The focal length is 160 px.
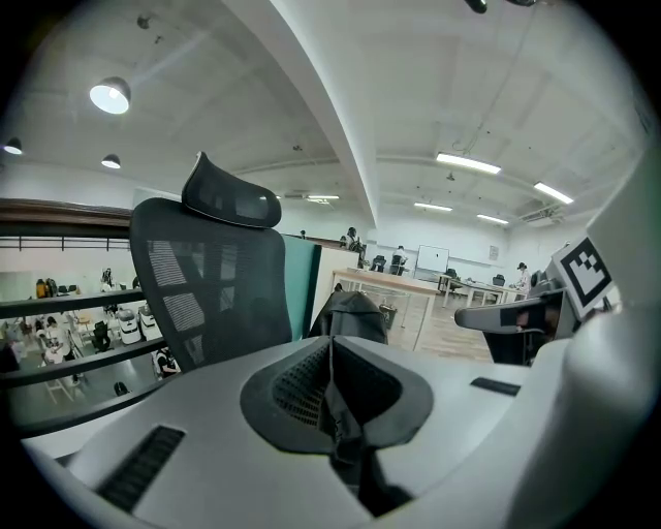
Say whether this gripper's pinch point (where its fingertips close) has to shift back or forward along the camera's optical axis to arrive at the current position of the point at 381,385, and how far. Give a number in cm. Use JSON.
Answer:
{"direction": "back", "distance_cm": 5.0}

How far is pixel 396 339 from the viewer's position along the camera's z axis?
183.7cm

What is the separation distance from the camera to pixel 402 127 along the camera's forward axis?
7.284ft

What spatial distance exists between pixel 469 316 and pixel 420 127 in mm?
3528

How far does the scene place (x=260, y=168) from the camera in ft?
13.927

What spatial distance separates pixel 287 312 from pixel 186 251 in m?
0.421

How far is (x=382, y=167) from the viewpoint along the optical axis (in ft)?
11.801

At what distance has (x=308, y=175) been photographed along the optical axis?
450.0 cm

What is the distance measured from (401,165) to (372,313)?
423.6 cm

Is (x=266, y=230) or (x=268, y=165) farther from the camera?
(x=268, y=165)

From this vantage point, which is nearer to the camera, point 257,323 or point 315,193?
point 257,323

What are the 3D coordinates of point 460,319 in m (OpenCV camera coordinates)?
(0.151, 0.067, 0.142)

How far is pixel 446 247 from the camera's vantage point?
15.603 feet

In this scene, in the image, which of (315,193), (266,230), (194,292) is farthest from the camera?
(315,193)

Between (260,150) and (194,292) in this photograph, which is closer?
(194,292)

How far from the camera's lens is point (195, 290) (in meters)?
0.251

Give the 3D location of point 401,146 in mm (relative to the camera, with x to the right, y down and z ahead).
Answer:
(1556, -2476, 2714)

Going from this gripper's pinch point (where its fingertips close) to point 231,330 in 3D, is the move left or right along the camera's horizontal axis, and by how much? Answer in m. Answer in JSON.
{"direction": "left", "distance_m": 0.240}

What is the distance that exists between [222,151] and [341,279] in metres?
4.764

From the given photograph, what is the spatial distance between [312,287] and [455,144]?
3.706 meters

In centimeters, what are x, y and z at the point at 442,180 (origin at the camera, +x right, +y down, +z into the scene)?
(308.7, -220.6, 339.0)

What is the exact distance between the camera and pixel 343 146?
151.1 cm

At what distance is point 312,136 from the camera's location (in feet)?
9.416

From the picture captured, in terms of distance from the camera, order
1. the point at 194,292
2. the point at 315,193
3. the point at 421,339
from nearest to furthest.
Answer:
the point at 194,292, the point at 421,339, the point at 315,193

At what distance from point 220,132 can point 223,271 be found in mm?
4413

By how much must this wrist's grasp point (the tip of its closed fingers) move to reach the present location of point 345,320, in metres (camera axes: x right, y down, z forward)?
(0.037, 0.106, 0.292)

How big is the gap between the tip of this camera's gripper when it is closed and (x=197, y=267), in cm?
31.7
